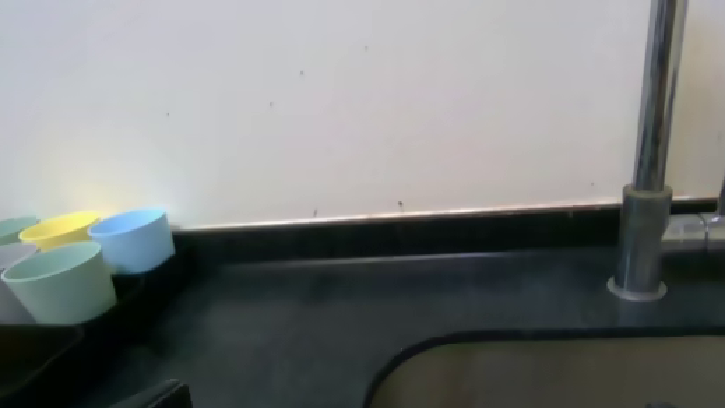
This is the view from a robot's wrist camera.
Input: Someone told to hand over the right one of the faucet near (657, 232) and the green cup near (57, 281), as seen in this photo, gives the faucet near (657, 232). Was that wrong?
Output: no
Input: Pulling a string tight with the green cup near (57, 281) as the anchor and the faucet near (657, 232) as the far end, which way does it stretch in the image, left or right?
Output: right
